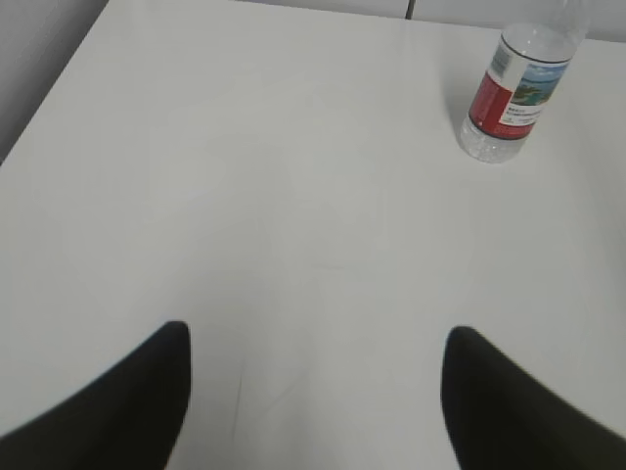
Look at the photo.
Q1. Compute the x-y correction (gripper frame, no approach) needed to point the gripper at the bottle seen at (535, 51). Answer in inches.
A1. Right by 7.0 in, up by 2.4 in

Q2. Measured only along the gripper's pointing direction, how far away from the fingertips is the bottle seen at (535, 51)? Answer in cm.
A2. Approx. 32.4 cm

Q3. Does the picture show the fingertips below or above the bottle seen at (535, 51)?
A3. Below

